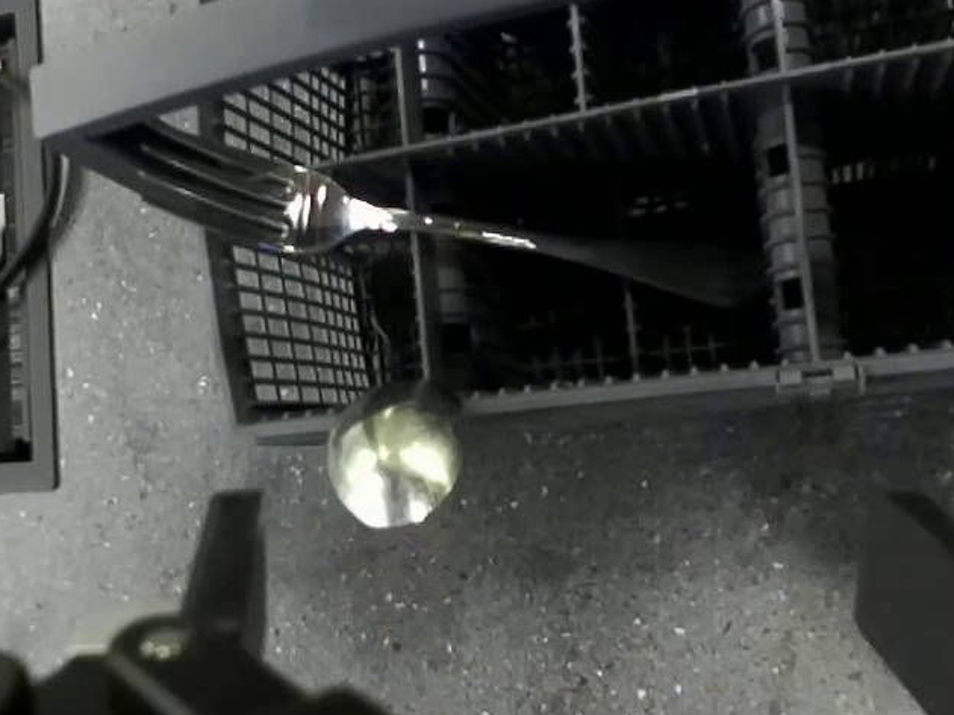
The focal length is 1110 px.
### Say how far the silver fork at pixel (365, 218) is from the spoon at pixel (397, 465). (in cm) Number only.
7.3

